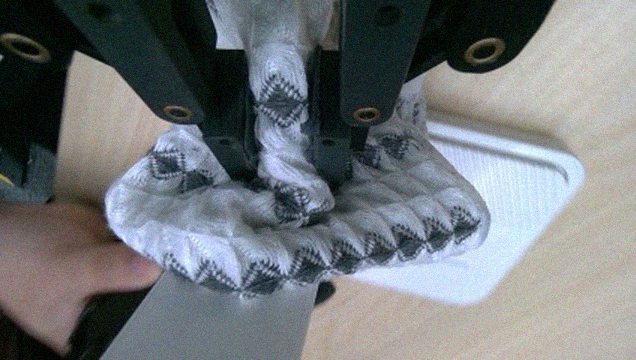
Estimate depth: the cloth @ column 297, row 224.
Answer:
Close to 3.4 inches.
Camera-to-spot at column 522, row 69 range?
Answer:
It's 5.6 inches away.
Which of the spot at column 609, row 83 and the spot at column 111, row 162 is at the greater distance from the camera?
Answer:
The spot at column 111, row 162 is further.
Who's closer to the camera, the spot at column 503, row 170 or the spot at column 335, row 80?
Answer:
The spot at column 335, row 80 is the nearer one.
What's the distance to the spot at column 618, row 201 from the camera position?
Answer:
Its depth is about 6.7 inches.
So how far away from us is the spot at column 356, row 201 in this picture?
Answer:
Roughly 3.7 inches.
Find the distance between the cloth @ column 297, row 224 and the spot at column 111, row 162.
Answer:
Close to 7.3 inches.
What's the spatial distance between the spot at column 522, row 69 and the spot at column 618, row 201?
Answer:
Straight line: 3.7 inches.
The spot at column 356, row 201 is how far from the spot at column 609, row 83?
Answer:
~5.2 inches
